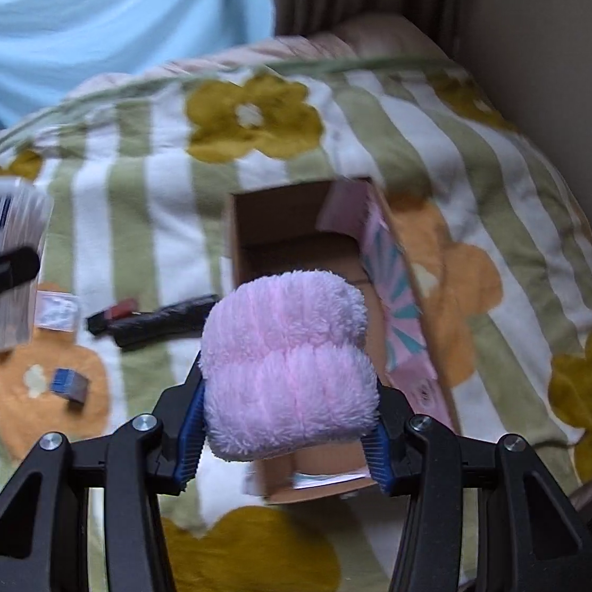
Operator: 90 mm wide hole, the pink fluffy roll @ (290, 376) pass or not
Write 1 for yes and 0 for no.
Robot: 1
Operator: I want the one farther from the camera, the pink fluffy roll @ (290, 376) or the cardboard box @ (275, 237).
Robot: cardboard box
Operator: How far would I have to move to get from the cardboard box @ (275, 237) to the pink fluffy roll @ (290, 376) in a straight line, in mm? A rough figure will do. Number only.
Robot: 338
